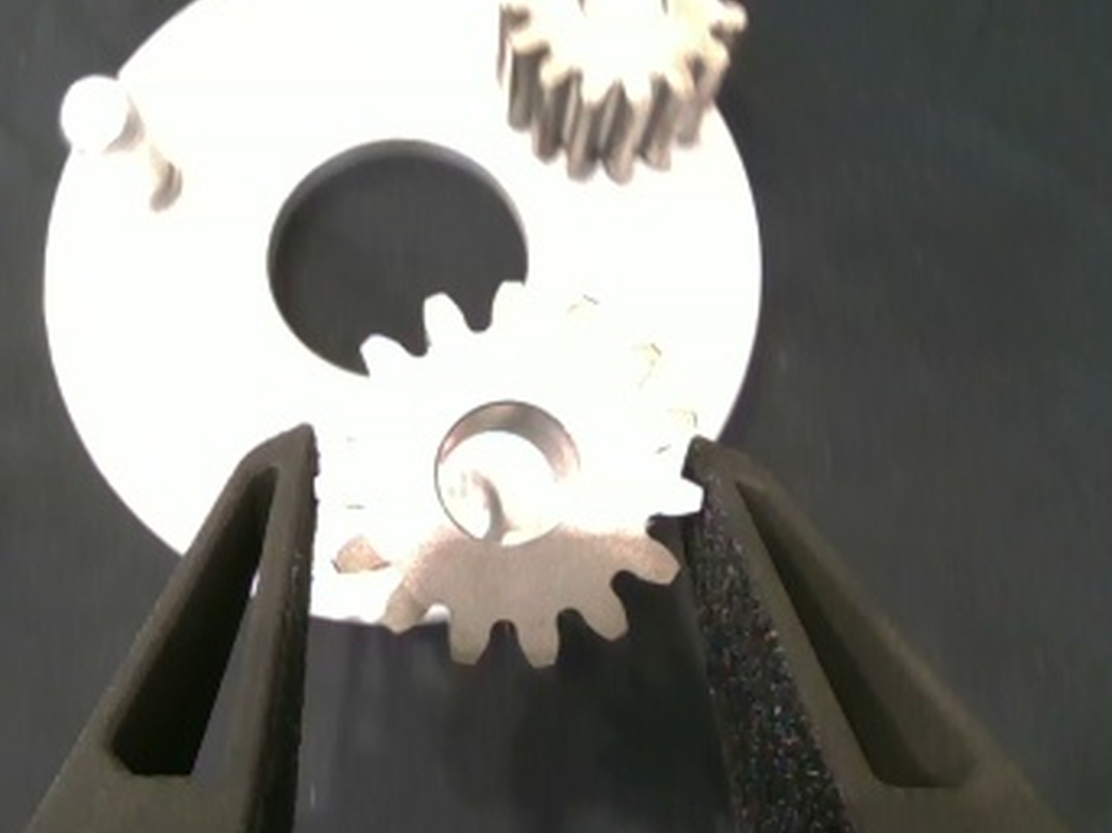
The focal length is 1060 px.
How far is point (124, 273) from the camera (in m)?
0.20
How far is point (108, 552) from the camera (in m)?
0.20
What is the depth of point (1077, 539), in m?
0.20
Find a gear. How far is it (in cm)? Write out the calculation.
Position in the image: (624, 17)
Edge pixels: (500, 48), (731, 48)
Size in the image = 731 − 500 = 231 px
Actual size ≈ 3.9 cm
Distance = focal length × actual size / size in the image = 1060 × 3.9 / 231 = 17.9 cm
